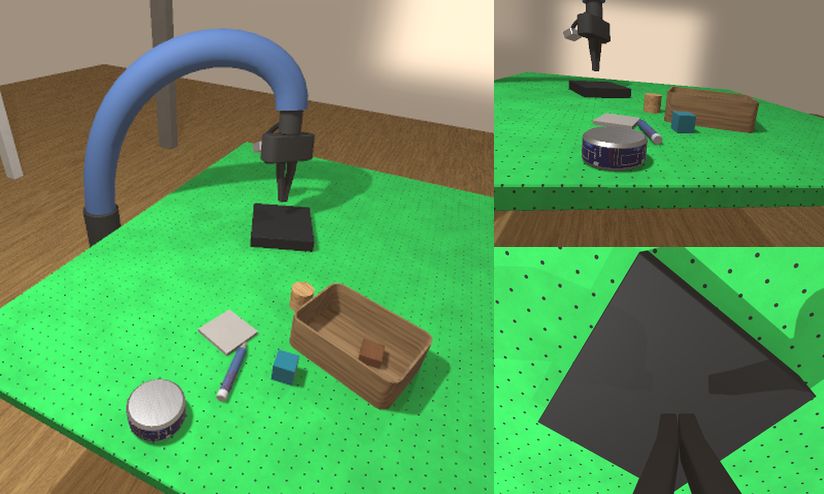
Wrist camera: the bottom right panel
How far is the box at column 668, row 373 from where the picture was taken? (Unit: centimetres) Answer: 16.3
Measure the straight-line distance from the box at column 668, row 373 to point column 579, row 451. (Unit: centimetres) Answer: 17.6
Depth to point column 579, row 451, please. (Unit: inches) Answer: 10.6
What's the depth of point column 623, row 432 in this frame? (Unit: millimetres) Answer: 200
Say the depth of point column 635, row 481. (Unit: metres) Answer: 0.285
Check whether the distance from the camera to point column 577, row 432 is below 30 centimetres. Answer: yes
